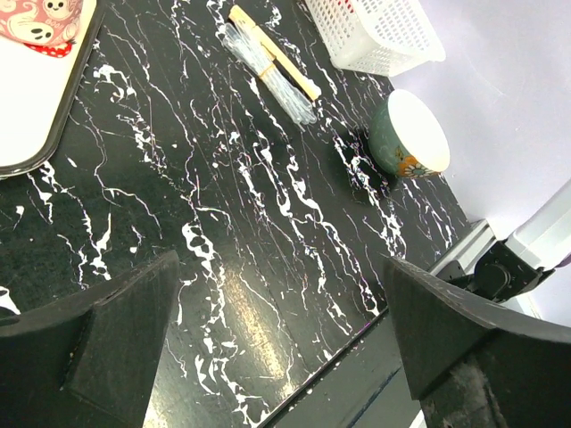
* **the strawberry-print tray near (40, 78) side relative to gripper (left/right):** left
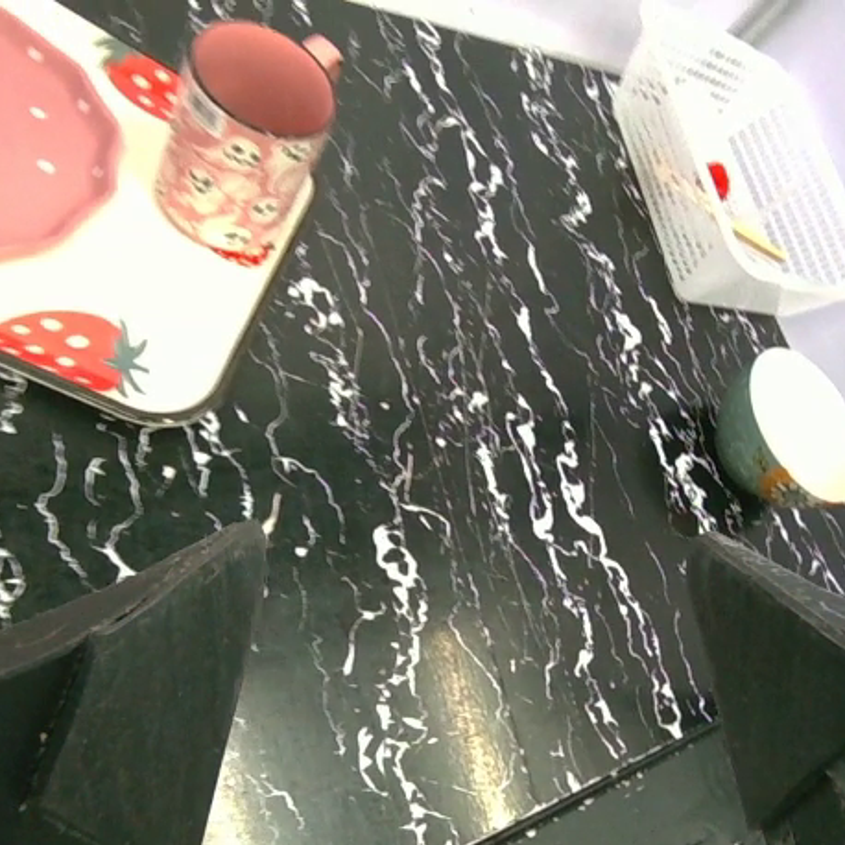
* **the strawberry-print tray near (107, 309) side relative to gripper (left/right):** left
